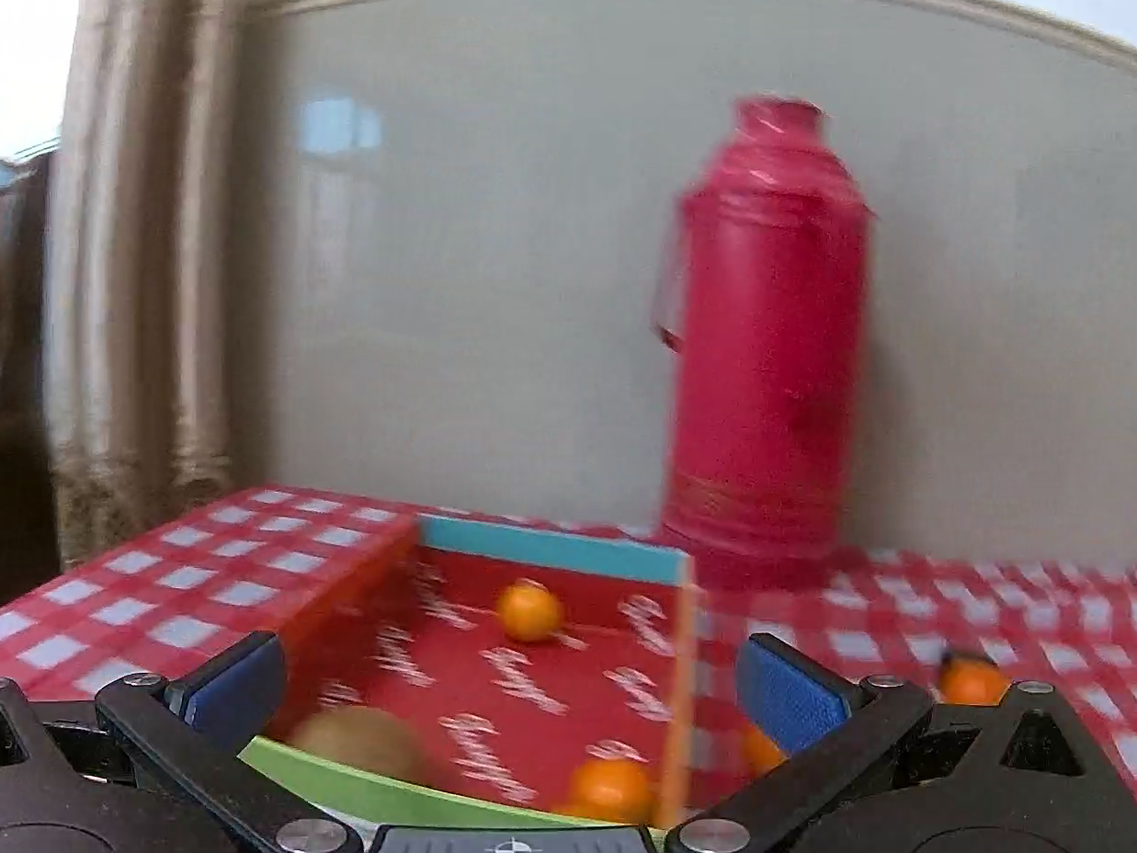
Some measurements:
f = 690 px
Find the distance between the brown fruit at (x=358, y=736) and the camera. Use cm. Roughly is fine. 23 centimetres from the camera.
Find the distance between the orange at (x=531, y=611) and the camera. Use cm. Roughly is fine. 38 centimetres from the camera.
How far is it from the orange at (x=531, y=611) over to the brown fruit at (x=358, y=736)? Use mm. Just about 169 millimetres.
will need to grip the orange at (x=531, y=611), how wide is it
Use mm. 34 millimetres
